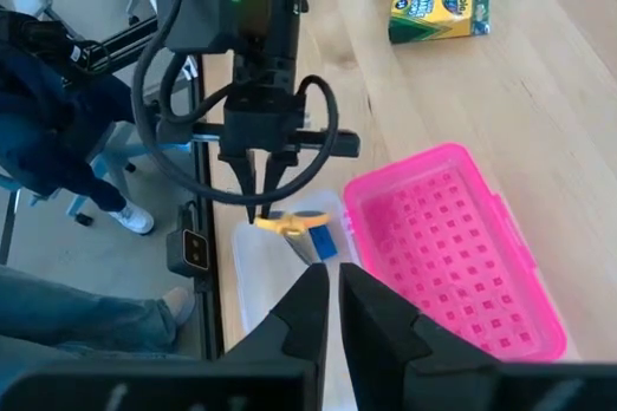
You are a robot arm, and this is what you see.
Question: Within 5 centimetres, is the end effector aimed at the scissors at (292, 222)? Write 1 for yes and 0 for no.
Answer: 0

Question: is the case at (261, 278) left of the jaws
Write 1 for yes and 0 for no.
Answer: 1

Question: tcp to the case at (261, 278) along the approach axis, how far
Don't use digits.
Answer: Twenty-nine centimetres.

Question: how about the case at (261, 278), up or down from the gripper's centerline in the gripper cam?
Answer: Down.

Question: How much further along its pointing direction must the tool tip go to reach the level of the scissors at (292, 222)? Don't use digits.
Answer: Twenty-five centimetres.

